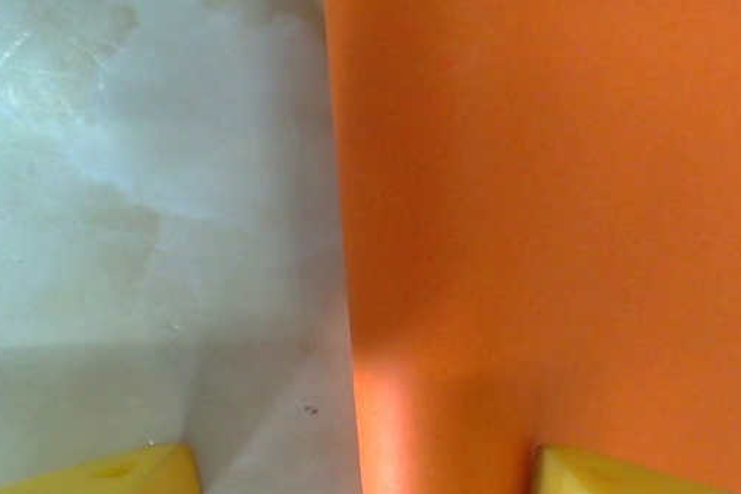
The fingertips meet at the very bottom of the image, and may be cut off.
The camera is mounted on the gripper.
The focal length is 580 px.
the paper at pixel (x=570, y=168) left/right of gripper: right
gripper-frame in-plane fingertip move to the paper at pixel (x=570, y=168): 32 millimeters to the right and 46 millimeters up
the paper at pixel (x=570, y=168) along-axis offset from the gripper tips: 17 millimeters
